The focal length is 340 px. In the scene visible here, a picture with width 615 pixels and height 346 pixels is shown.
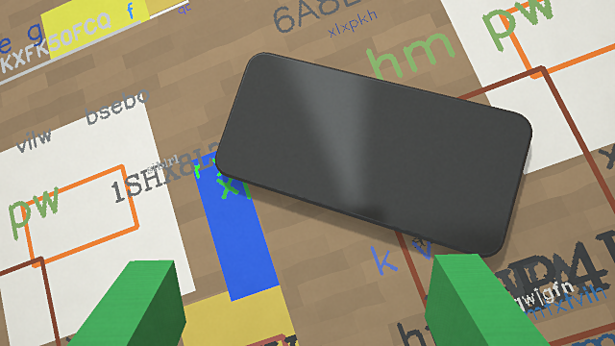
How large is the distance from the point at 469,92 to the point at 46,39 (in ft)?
0.805

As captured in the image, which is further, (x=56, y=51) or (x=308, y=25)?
(x=56, y=51)

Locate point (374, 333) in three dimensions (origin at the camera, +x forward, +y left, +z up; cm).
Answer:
(15.6, -3.1, -7.5)

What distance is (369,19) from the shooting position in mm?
177

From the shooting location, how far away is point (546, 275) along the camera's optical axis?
149 mm

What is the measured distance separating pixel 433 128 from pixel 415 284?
73 millimetres

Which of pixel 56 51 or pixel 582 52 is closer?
pixel 582 52

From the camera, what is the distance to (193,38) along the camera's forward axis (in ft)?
0.625

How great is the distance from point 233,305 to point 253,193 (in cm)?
5.6

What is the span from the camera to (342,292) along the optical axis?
0.160 m

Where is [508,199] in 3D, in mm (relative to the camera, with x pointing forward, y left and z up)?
(147, -88, -12)

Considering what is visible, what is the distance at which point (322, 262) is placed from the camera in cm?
16.3

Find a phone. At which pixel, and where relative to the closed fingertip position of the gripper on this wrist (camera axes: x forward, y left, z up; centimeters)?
[378, 151], offset (5.9, -3.4, 4.4)

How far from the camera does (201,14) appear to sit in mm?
192

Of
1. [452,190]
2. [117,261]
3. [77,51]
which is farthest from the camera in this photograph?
[77,51]

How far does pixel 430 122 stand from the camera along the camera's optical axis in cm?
15.7

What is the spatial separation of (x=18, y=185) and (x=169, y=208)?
0.096 meters

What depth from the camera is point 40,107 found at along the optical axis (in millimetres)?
199
